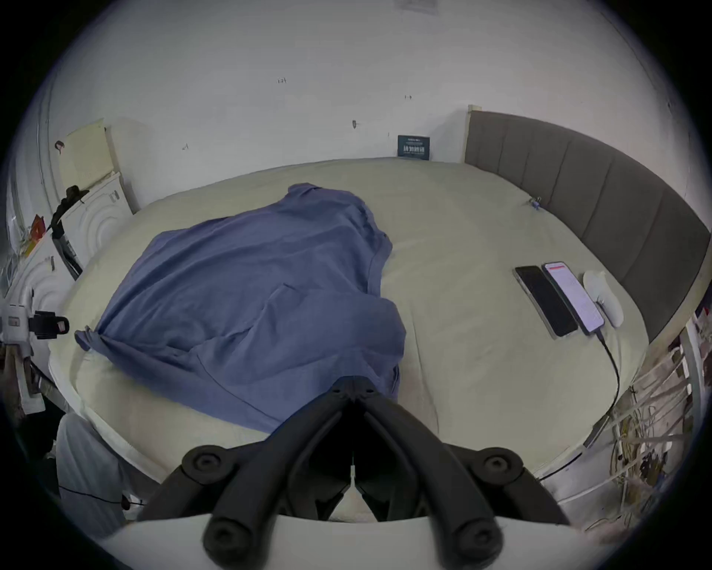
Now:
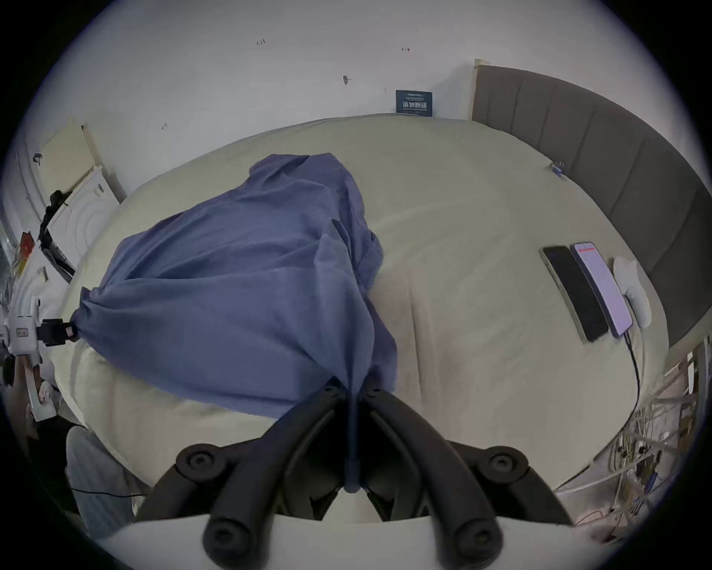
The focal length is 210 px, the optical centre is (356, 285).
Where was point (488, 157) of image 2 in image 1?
[475, 197]
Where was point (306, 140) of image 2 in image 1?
[320, 179]
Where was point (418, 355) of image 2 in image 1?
[416, 339]
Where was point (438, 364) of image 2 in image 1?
[432, 346]
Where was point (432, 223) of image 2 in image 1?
[425, 251]
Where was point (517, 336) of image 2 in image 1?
[492, 329]
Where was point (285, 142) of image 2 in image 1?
[301, 179]
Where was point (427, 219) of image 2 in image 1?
[422, 248]
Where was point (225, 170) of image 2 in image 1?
[247, 198]
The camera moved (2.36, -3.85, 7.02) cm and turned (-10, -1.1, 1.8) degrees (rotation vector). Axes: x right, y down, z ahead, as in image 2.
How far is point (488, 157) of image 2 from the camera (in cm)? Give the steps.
In image 1: (475, 197)
Lens distortion: too large to triangulate
Estimated depth: about 36.1 cm
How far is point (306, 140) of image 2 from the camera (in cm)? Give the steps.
In image 1: (320, 179)
Lens distortion: too large to triangulate
Estimated depth: about 51.4 cm
